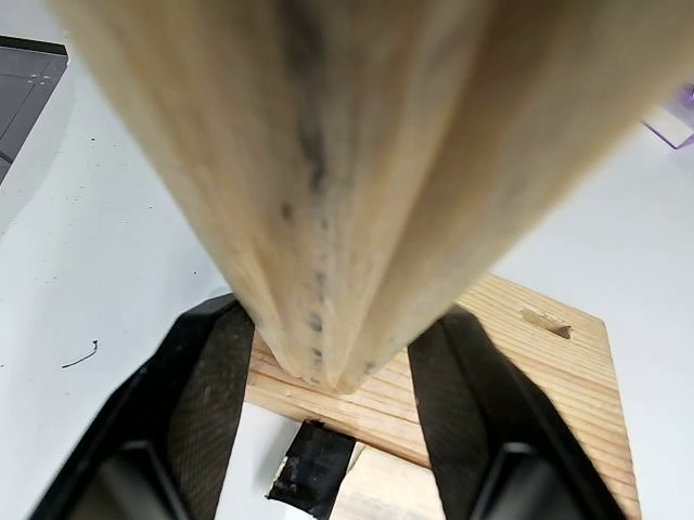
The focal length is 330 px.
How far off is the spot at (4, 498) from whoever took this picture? 0.131 m
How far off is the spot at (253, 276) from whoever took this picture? 0.065 m
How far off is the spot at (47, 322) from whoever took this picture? 0.171 m
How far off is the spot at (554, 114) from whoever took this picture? 0.041 m
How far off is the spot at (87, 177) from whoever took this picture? 0.222 m
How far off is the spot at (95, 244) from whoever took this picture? 0.199 m
